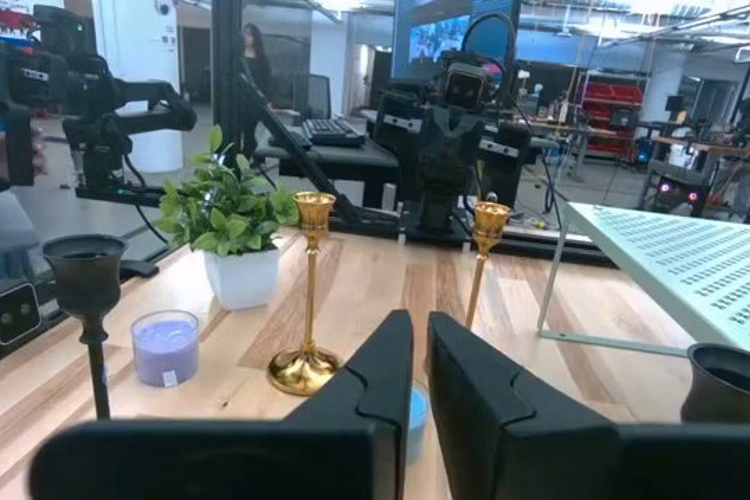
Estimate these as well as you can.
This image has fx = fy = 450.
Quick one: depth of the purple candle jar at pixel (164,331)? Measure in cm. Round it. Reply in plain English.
From the lens, the purple candle jar at pixel (164,331) is about 38 centimetres away.

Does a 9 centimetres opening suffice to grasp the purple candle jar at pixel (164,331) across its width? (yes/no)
Yes

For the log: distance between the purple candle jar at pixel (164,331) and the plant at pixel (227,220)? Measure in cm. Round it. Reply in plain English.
As the crow flies, the purple candle jar at pixel (164,331) to the plant at pixel (227,220) is 11 centimetres.

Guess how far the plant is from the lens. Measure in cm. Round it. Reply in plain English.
The plant lies at roughly 42 centimetres from the camera.

